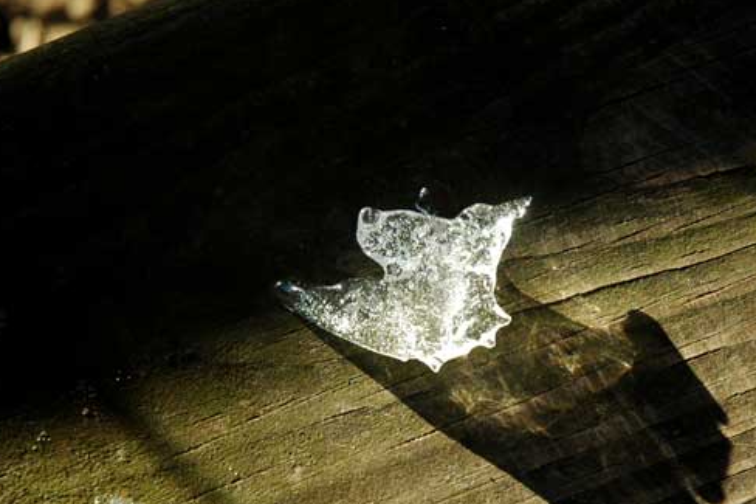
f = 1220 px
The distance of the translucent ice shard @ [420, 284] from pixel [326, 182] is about 2.0 centimetres.
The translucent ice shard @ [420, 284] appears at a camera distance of 16.8 centimetres.
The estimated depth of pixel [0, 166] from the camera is 16.4 centimetres.
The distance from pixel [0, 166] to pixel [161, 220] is 2.3 centimetres.
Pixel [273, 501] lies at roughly 15.9 centimetres from the camera.
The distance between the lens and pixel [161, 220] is 16.3 centimetres.
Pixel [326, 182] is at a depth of 16.3 centimetres.
